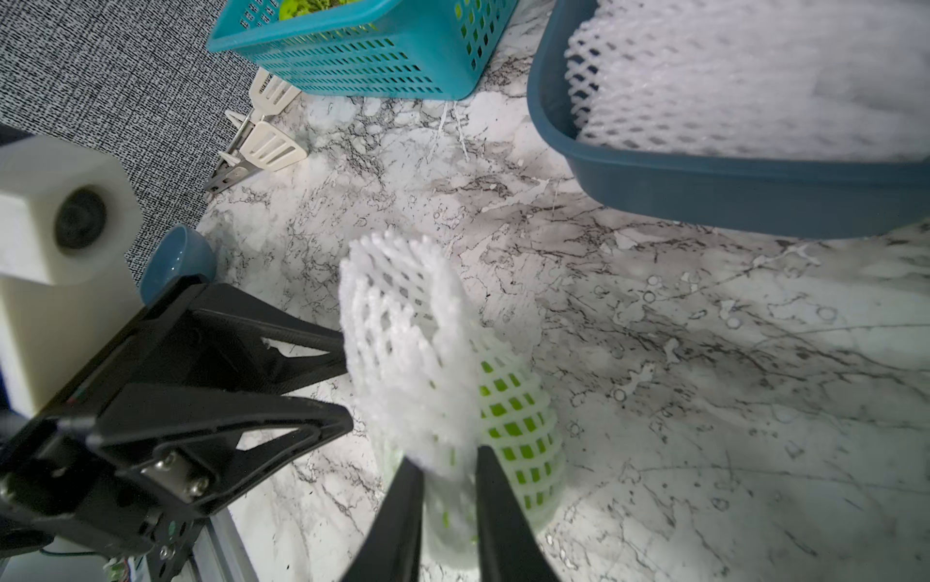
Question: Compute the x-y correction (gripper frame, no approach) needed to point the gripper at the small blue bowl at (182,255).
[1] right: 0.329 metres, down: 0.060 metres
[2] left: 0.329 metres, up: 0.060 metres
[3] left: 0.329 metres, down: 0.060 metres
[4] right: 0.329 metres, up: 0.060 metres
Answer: [3]

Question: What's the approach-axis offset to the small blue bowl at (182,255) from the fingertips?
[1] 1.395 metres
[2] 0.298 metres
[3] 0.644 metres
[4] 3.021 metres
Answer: [2]

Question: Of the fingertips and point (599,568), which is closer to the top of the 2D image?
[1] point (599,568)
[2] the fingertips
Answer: [2]

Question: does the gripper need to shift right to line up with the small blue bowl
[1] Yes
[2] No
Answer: [2]

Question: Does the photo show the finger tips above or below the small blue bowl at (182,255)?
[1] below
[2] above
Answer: [1]

